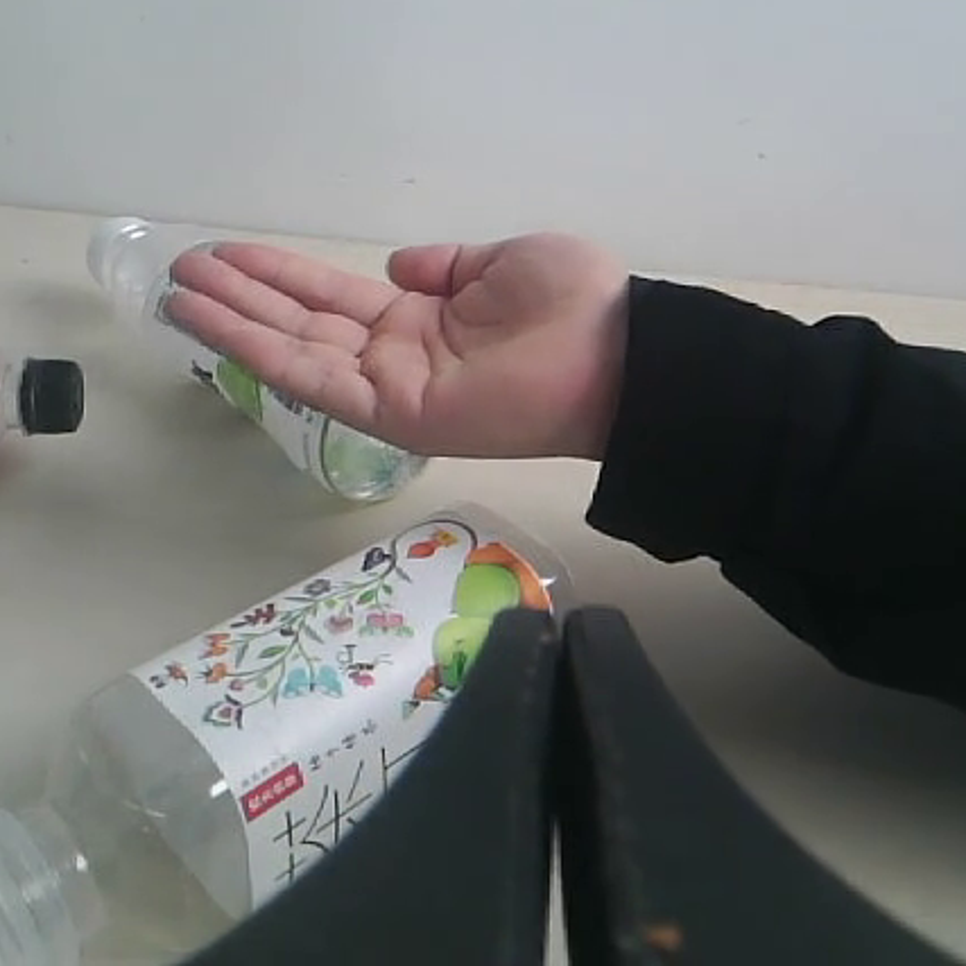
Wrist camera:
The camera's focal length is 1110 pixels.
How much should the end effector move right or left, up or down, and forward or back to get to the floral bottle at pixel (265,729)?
2.5 in to the left, 3.5 in down and 4.2 in forward from the fingertips.
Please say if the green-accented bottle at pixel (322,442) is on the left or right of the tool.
Going by the photo, left.
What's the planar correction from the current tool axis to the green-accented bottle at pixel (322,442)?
Aligning the claw with the green-accented bottle at pixel (322,442) in the gripper frame takes 3.3 in to the left and 3.8 in down.
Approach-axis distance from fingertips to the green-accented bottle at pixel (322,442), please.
11.1 in forward.
